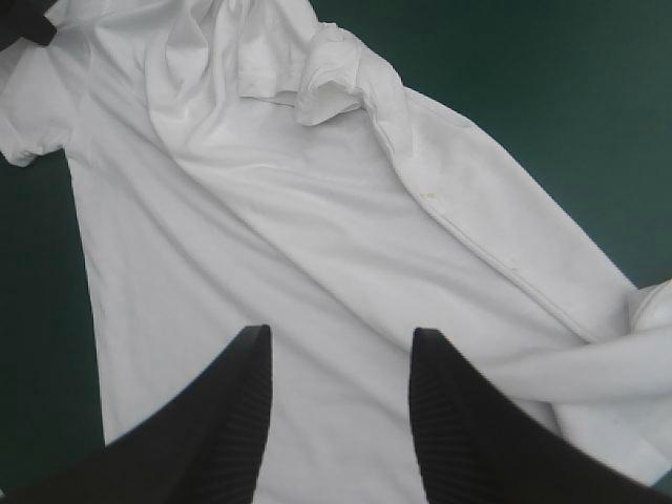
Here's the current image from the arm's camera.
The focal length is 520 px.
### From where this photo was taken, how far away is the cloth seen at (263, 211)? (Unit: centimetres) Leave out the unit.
39.4

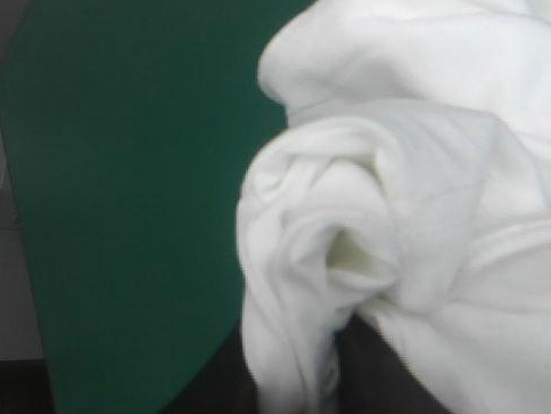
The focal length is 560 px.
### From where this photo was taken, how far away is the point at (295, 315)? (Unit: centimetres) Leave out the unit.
9.4

